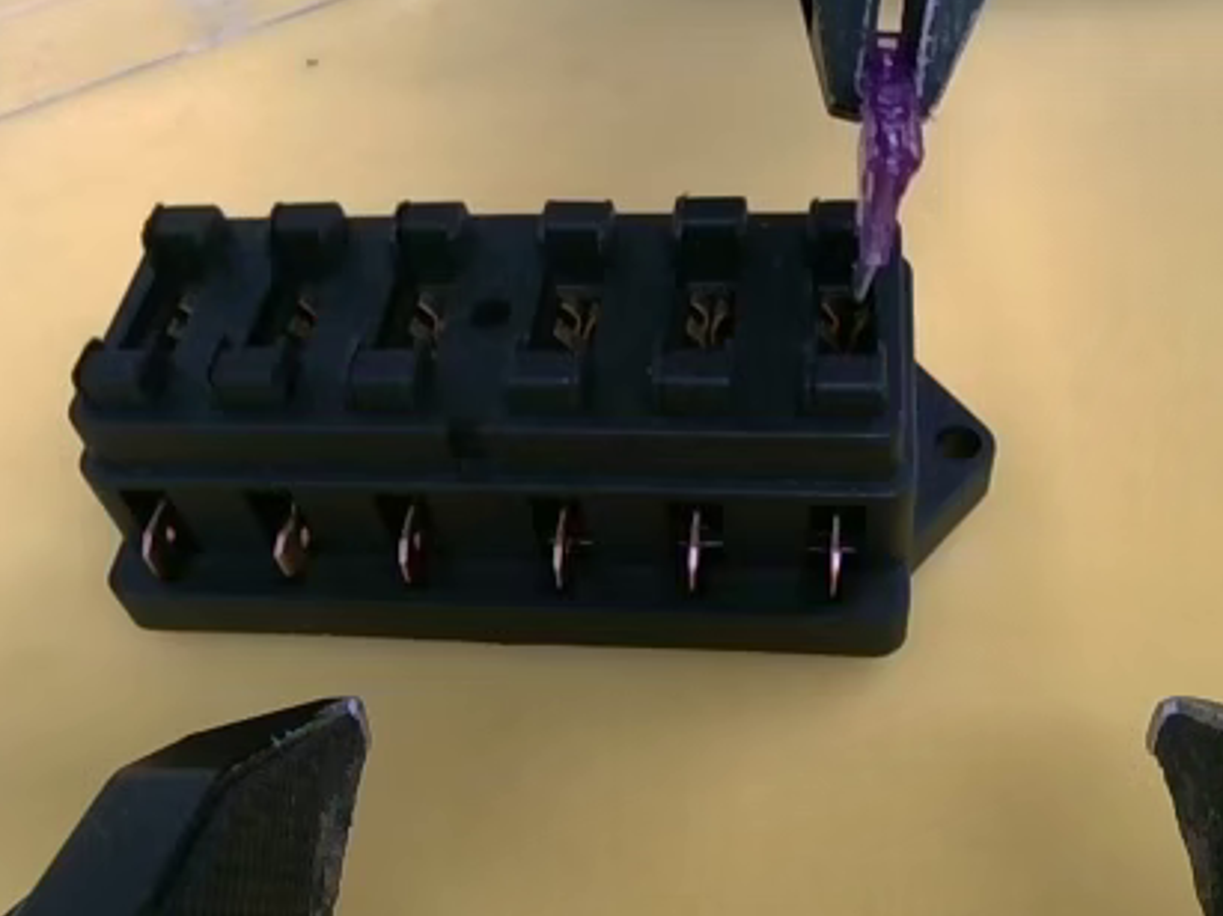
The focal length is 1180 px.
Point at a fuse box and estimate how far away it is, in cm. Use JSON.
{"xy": [507, 438], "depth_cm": 12.2}
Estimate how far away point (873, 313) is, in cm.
12.5
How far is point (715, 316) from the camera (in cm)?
13.0
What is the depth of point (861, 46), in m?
0.106
